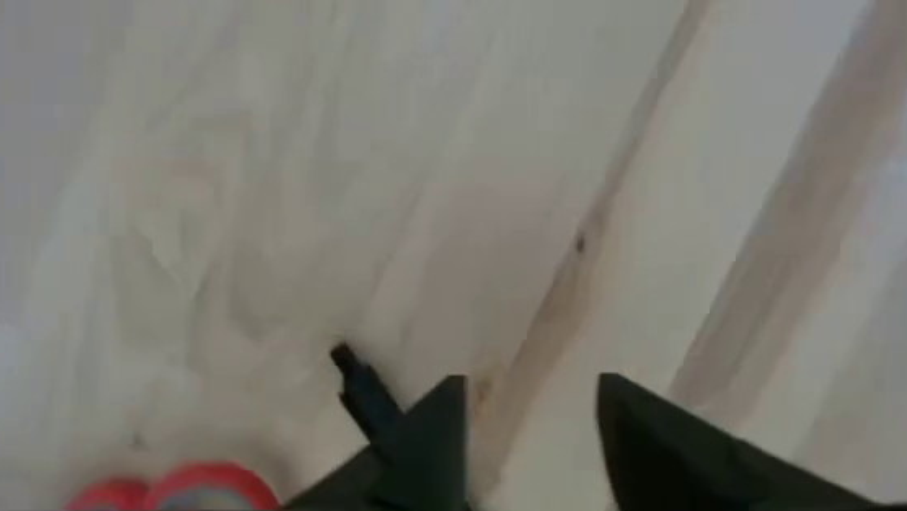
To line the hand up with the black pen at pixel column 380, row 407, how far left or right, and how far up or down? In inches, please. -> Left: 1.5 in, down: 1.1 in.
how far left or right do the fingers have to go to be in line with the red-handled scissors at pixel column 173, row 488
In inches, please. -> Left: 3.9 in.
tcp to the black pen at pixel column 380, row 407 along the approach axis, how far
In inches, please. -> 1.5 in.
how far till the fingertips are even with the red-handled scissors at pixel column 173, row 488
In inches, please. -> 1.1 in.
